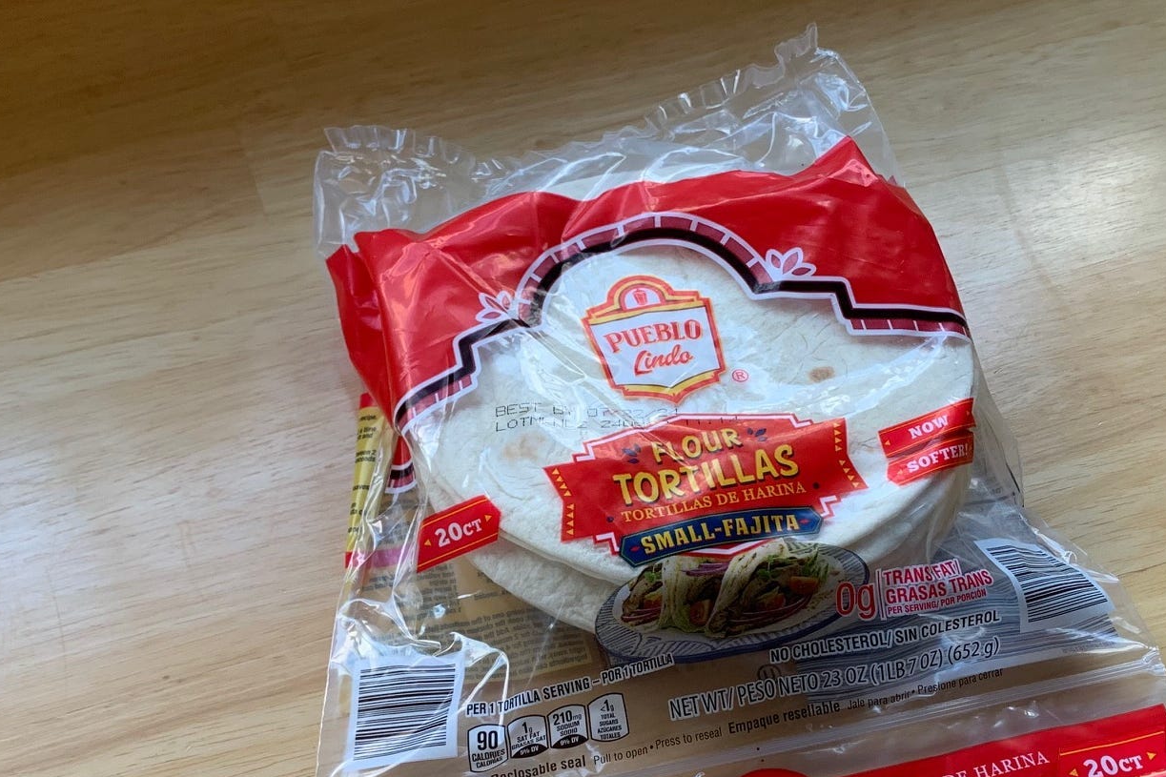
> Which is farther away in this picture, the surface at (1164, 470) or the plastic bag of tortillas @ (689, 547)?
the surface at (1164, 470)
> In three-dimensional space, how far apart are the stack of flour tortillas @ (753, 382) and the plastic bag of tortillas @ (689, 547)?
5.2 centimetres
> From the camera, how far is the stack of flour tortillas @ (753, 382)?
41.0 centimetres
> Of the surface at (205, 337) and the surface at (1022, 771), which one is farther from the camera?
the surface at (205, 337)
